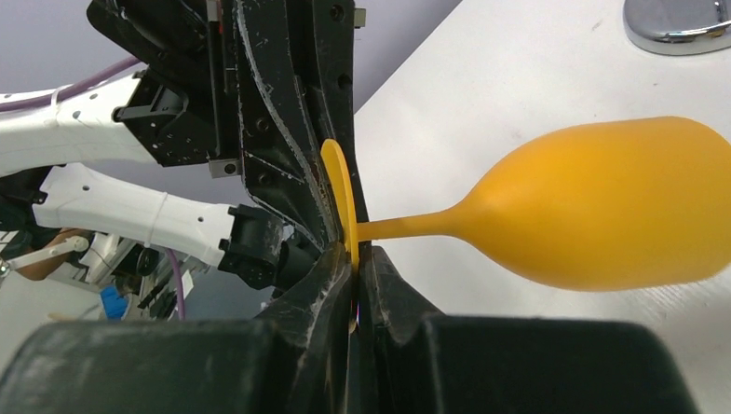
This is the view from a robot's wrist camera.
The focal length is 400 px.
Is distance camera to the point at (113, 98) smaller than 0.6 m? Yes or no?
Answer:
Yes
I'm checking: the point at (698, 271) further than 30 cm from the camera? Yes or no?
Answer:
No
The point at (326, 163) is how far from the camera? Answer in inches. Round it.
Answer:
6 in, roughly.
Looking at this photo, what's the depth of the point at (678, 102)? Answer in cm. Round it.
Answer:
Approximately 35 cm.
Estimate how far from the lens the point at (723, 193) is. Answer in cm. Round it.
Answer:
Close to 14 cm.
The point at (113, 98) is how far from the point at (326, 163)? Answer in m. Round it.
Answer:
Close to 0.24 m.
